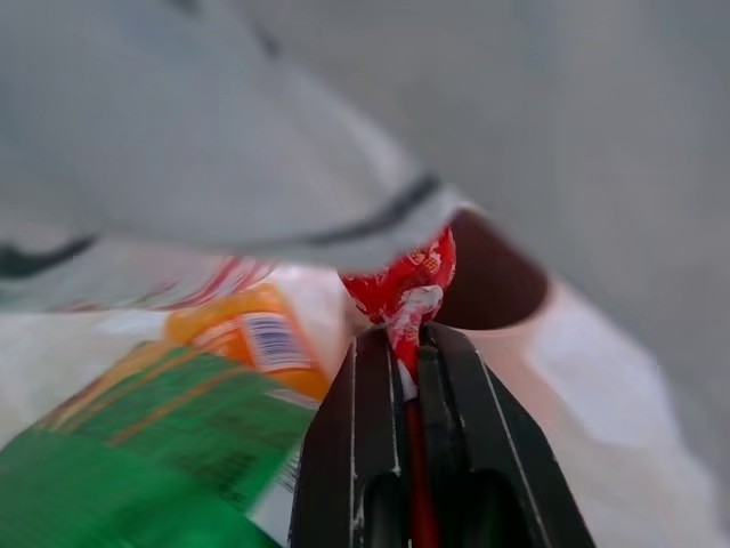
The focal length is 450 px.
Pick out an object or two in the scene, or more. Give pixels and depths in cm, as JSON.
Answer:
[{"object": "small red wrapped sweet", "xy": [403, 280], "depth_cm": 9.0}]

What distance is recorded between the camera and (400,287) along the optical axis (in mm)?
89

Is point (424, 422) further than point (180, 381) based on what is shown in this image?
No

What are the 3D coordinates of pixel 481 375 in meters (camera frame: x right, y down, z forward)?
(0.019, 0.016, 0.070)

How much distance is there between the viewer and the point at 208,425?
0.114 meters

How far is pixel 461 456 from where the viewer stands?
62 mm

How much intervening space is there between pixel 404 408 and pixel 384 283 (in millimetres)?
29

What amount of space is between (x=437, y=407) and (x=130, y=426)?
0.088 metres

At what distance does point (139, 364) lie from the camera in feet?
0.493

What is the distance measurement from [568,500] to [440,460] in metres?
0.017

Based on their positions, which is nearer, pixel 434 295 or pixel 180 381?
pixel 434 295

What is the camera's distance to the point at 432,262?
0.092 meters

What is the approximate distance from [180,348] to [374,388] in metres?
0.111

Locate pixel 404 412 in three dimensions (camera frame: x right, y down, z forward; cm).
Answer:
(0.7, 2.1, 6.6)

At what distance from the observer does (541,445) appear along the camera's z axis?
0.062 m

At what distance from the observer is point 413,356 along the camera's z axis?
0.074 meters

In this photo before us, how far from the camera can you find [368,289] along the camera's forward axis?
9.1cm
